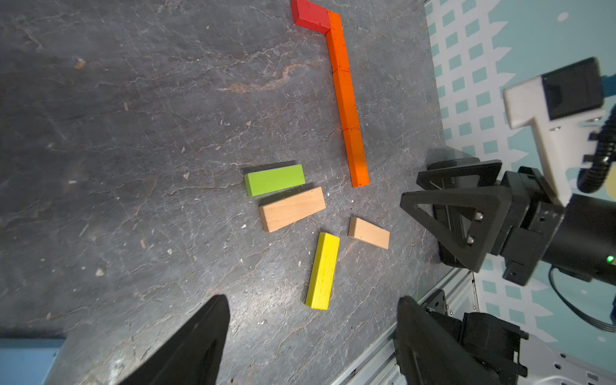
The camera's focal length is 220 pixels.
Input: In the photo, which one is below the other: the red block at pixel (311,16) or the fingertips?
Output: In the photo, the fingertips are below the red block at pixel (311,16).
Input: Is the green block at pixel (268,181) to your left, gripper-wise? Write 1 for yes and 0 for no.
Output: 1
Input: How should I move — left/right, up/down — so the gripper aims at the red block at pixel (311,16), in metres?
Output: 0.002 m to the right and 0.154 m up in the gripper frame.
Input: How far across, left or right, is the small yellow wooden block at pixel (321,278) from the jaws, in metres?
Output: 0.015 m to the right.
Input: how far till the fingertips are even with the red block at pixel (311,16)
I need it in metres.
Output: 0.326 m or so.
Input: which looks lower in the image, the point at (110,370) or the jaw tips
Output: In the image, the point at (110,370) appears lower than the jaw tips.
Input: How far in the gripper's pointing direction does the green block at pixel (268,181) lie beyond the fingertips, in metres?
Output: 0.164 m from the fingertips.
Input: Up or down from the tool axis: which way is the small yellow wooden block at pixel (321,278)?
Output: In the gripper's own frame, pointing straight at the small yellow wooden block at pixel (321,278) requires the gripper to move down.
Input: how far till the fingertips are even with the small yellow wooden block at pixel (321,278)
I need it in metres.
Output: 0.138 m or so.
